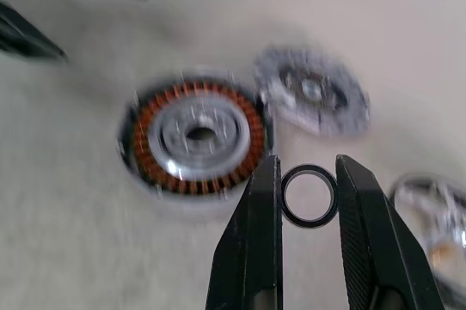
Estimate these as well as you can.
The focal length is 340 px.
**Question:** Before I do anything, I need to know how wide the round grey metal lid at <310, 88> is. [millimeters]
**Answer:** My estimate is 87 mm.

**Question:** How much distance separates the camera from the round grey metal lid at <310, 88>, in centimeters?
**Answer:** 23.4 cm, roughly.

